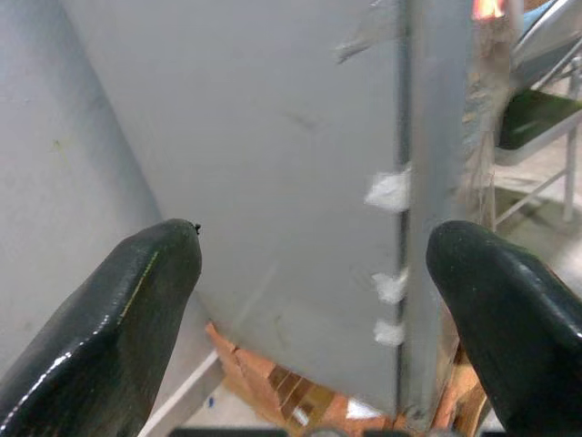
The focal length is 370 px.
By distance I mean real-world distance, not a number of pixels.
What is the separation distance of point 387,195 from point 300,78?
4.83 inches

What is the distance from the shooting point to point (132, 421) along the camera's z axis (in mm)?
68

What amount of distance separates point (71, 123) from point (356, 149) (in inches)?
18.06

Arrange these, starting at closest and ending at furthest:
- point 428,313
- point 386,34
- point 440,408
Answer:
point 386,34 < point 428,313 < point 440,408

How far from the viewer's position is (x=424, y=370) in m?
0.463

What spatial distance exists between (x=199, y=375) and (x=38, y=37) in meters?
0.765

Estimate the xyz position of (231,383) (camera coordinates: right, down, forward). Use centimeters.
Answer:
(-15.3, 39.6, 89.7)

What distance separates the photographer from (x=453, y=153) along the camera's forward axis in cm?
27.6

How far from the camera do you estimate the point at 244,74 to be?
0.336 meters

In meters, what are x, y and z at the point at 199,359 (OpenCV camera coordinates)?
(-0.236, 0.346, 0.921)

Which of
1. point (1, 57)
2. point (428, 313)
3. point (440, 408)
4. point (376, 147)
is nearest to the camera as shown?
point (376, 147)

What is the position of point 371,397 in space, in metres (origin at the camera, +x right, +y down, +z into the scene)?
(0.117, 0.270, 0.564)

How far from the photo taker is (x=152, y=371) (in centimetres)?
7.3

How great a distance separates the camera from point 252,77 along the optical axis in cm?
33.3

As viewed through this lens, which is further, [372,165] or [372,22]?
[372,165]

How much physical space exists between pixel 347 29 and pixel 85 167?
491mm

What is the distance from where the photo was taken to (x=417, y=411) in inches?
21.07

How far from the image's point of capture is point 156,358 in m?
0.076

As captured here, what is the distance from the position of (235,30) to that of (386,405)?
1.757 ft

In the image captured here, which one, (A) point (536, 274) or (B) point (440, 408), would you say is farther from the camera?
(B) point (440, 408)

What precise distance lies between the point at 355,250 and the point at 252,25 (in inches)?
9.11

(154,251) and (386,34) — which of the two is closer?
(154,251)

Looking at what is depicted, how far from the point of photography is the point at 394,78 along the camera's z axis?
262 mm
